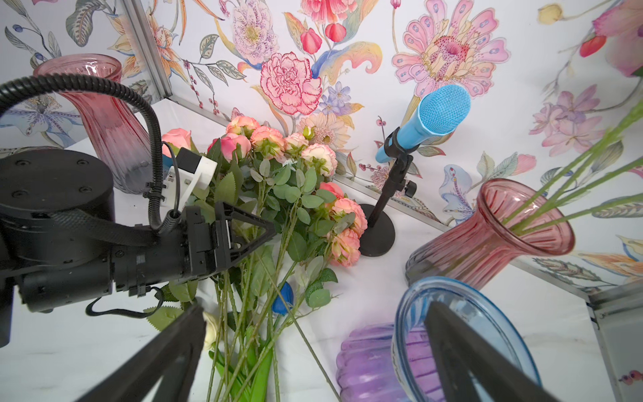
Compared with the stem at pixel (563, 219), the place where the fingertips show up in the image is lower.
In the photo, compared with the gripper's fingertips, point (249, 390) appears lower.
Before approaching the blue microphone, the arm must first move 136 millimetres right and 55 millimetres up.
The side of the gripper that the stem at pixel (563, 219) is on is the right.
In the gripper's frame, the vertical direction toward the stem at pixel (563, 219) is down.
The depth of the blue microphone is 239 millimetres.
